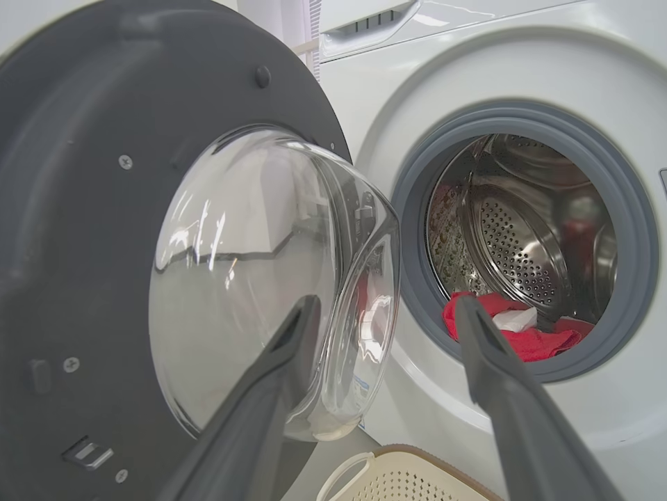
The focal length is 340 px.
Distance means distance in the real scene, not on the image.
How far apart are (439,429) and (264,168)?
46.8 centimetres

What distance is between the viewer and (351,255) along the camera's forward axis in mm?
322

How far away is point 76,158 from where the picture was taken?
176mm

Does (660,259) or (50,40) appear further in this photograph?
(660,259)

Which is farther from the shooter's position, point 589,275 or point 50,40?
point 589,275

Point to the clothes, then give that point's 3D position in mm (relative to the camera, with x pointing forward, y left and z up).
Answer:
(537, 340), at (414, -269, -118)

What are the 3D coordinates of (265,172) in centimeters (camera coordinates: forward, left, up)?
(26.6, 5.0, 5.7)

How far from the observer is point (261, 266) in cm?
25.2

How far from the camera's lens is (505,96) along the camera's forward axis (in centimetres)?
34.0

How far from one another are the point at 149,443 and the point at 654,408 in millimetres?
423

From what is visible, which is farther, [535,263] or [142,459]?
[535,263]

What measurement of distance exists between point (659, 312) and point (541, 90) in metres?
0.233

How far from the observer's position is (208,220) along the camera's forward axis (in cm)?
23.2

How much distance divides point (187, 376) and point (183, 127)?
156mm

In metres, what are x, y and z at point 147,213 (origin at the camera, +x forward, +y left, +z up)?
(0.206, 0.104, 0.020)

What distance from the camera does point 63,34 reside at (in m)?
0.183

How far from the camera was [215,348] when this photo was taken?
233 mm

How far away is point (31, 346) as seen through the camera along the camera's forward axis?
0.515ft
